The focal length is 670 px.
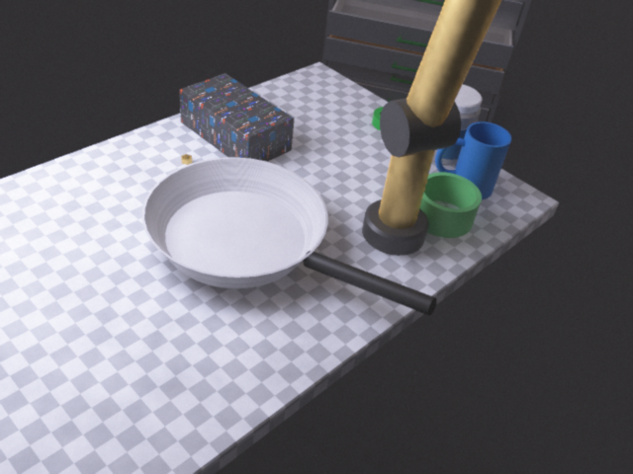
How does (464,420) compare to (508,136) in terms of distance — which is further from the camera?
(464,420)

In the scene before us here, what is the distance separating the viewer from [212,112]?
3.314 ft

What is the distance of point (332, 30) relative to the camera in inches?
91.52

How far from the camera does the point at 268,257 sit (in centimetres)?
87.2

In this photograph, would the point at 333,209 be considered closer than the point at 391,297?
No

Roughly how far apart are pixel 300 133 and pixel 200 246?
31.8cm

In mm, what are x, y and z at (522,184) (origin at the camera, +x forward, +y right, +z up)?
(1061, 328, 84)

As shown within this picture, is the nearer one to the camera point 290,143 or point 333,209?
point 333,209

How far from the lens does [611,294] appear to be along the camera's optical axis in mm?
1983

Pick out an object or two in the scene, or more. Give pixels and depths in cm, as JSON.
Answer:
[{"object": "box", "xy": [235, 119], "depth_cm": 100.0}, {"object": "mug", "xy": [480, 156], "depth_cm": 96.6}, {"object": "pan", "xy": [251, 228], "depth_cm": 91.0}]

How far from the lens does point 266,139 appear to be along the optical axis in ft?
3.286

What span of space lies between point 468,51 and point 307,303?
0.348 metres

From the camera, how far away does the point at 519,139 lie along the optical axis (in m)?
2.575

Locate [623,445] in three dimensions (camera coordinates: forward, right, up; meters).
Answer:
(1.597, 0.735, -0.500)

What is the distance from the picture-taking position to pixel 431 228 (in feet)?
3.084

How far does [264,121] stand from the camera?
1.004 m

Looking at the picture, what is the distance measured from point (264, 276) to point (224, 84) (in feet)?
1.351

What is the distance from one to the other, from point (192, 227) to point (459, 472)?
3.103 ft
